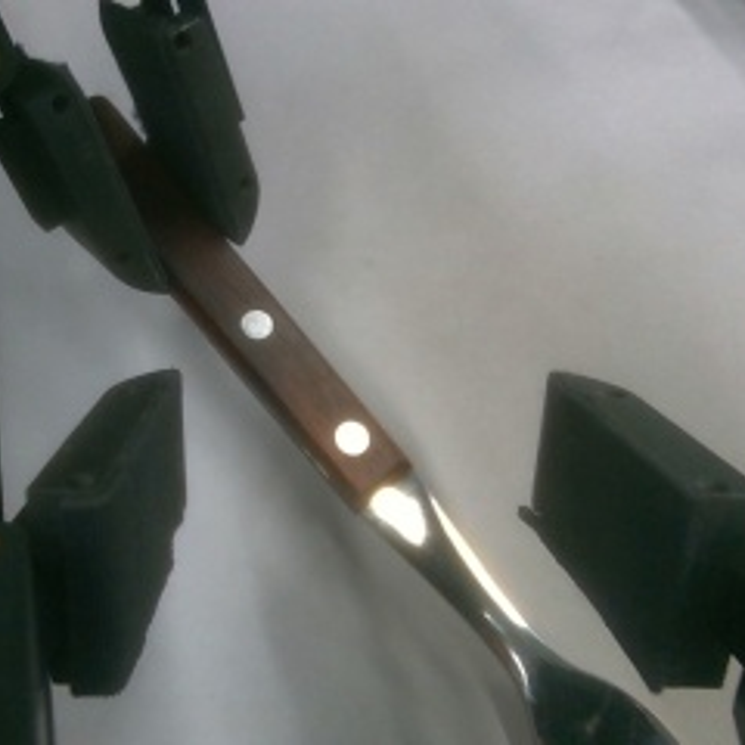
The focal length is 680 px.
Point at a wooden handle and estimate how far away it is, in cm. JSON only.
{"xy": [259, 336], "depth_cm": 12.2}
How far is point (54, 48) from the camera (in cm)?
19.5
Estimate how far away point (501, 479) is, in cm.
13.7
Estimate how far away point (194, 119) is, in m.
0.117
